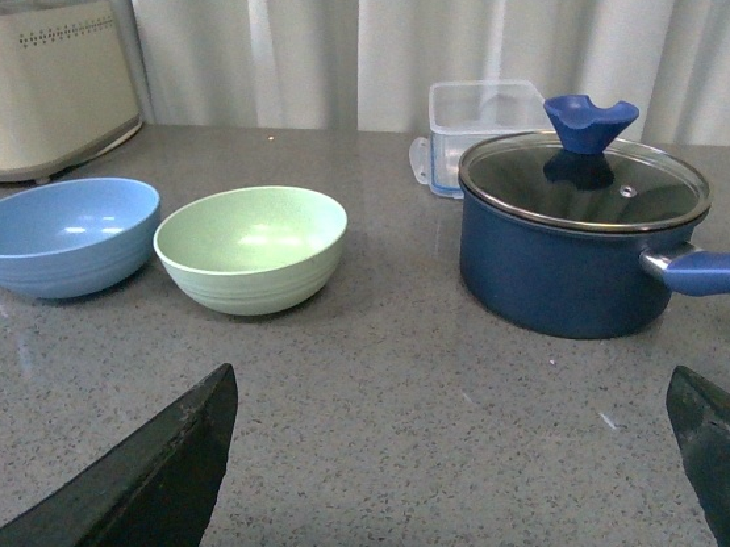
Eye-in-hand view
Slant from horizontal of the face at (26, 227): 64°
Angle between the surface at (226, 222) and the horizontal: 72°
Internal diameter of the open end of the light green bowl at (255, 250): 119 mm
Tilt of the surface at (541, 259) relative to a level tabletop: 84°
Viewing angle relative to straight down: 58°
